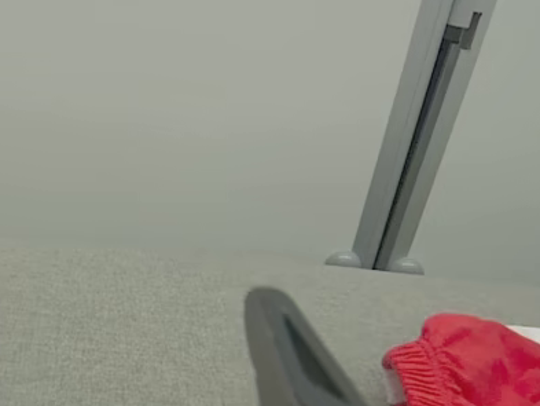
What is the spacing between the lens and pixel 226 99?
68.3 cm

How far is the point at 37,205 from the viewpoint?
696 millimetres

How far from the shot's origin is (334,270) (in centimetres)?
45.1

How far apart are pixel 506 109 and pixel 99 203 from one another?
0.42 m

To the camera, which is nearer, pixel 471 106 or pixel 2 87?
pixel 2 87

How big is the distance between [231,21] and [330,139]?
0.16 meters

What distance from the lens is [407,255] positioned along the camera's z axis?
78.3 centimetres

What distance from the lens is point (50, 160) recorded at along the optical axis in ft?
2.23

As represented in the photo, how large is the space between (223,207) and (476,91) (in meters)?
0.27

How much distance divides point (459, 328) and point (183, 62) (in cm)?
43.8

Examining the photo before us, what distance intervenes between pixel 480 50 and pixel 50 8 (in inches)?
16.25

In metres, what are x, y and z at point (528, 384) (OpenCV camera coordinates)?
(0.112, 0.081, 0.313)

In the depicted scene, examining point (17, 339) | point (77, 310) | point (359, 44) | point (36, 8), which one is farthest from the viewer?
point (359, 44)

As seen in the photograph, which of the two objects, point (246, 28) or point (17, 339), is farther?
point (246, 28)

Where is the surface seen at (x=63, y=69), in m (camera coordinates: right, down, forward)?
(-0.201, -0.131, 0.647)

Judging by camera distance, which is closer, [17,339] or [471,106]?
[17,339]

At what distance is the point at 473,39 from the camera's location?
2.292 feet

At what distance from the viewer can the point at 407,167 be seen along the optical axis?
2.485 ft

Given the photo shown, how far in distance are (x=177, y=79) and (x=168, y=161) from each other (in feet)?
0.28

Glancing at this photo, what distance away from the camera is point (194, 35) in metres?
0.66

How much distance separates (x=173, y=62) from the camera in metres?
0.66

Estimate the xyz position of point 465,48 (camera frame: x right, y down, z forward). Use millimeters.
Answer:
(182, -144, 702)

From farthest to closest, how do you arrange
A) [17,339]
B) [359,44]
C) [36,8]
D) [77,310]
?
[359,44], [36,8], [77,310], [17,339]
